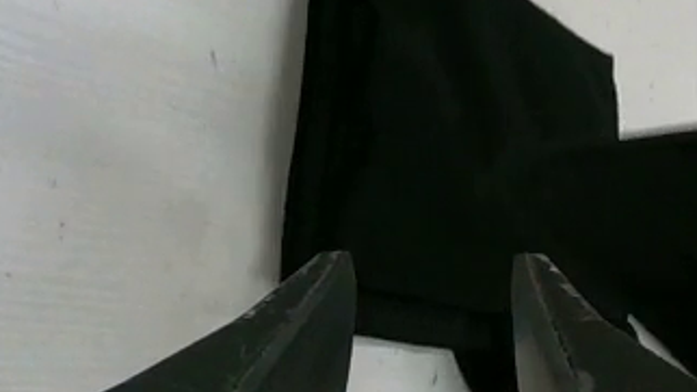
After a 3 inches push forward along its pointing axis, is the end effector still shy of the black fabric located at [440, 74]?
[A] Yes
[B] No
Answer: A
